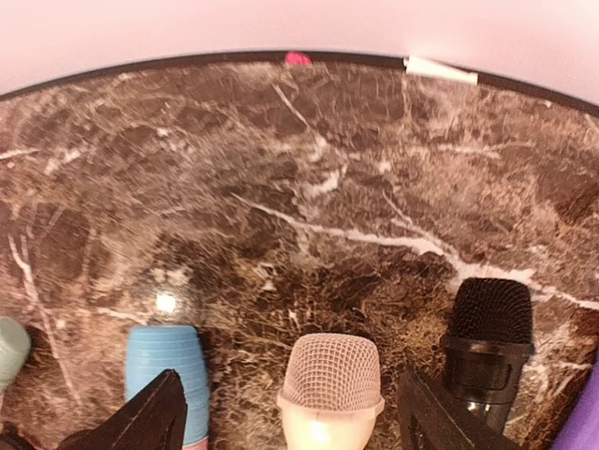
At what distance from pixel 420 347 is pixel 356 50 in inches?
9.11

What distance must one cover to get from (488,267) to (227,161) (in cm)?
17.7

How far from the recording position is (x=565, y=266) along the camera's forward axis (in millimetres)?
157

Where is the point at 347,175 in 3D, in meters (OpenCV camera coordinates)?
(0.035, -0.031, 0.193)

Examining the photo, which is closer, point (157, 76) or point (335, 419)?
point (335, 419)

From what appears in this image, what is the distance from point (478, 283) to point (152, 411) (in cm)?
14.2

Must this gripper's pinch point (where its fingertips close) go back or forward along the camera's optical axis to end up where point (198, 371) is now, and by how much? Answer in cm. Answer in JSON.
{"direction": "forward", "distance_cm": 5.0}

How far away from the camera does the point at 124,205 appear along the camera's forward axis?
0.207 m

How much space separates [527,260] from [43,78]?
20.70 inches

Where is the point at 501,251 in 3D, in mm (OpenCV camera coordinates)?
(129, 16, 167)

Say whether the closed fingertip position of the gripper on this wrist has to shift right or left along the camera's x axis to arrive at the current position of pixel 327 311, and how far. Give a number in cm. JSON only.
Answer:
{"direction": "right", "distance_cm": 2.0}

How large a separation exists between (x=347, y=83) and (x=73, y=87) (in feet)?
0.897

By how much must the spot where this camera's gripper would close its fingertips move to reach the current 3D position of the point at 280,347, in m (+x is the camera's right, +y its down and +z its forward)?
(-0.006, 0.015, 0.075)

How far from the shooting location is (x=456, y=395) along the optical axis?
11.9 cm

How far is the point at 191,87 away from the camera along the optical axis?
9.09 inches

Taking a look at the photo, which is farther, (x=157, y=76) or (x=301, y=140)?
(x=157, y=76)

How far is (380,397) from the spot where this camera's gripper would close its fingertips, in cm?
5.4

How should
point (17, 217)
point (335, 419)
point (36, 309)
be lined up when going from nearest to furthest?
point (335, 419) → point (36, 309) → point (17, 217)

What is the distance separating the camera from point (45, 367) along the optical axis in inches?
7.04

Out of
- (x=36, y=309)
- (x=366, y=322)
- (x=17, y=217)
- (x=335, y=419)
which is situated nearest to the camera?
(x=335, y=419)

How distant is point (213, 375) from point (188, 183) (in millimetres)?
123

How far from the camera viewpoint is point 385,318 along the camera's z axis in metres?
0.166

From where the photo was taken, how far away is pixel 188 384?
5.34 inches

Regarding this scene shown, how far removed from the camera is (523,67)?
20.6 centimetres

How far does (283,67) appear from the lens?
0.226 m

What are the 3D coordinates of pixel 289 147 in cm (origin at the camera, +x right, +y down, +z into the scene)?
(-0.1, -5.0, 20.3)

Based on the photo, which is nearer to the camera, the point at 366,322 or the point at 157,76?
the point at 366,322
